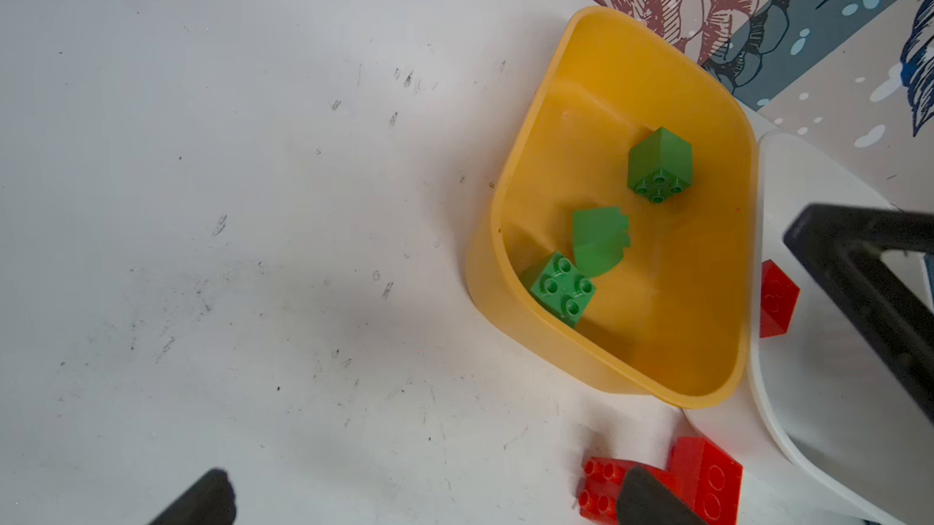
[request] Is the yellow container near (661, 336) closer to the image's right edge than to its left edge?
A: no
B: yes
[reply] B
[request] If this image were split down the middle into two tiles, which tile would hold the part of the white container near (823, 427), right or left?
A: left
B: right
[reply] B
